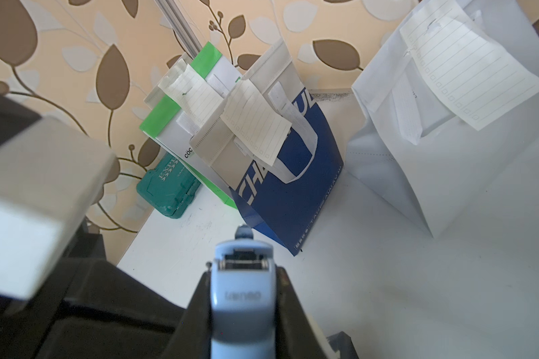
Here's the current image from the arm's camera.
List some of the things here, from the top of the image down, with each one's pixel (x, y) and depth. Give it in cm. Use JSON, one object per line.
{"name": "lined paper sheet", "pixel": [198, 100], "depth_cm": 40.7}
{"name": "lined paper sheet", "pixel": [263, 131], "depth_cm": 31.1}
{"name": "teal plastic case", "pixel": [170, 187], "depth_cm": 59.5}

